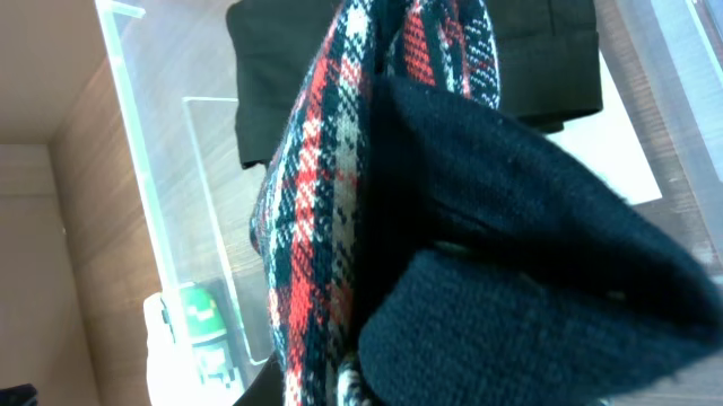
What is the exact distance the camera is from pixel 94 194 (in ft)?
2.091

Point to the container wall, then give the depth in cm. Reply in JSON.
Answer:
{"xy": [145, 169], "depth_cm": 22.4}

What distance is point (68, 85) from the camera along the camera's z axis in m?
0.602

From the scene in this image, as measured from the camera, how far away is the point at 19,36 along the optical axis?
47.7cm

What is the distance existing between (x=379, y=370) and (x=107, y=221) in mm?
692

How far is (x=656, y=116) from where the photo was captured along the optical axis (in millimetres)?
181

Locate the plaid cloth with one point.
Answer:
[328,214]

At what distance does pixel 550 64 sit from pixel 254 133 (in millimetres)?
174

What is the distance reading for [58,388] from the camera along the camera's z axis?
66.9 centimetres

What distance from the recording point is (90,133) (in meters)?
0.622

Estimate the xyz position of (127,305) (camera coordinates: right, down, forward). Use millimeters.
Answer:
(-374, 167, 587)

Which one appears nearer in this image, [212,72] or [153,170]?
[153,170]

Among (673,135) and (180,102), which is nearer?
(673,135)

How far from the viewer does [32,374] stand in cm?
65.1

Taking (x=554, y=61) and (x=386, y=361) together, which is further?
(x=554, y=61)

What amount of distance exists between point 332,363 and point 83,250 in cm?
81.5

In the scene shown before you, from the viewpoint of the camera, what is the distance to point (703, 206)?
0.174 metres

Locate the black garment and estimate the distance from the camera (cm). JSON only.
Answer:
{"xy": [531, 56], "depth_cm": 17.0}

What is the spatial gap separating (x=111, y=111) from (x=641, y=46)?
2.152 feet

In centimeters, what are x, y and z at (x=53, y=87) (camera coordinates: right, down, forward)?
(-50.2, -18.9, 59.7)
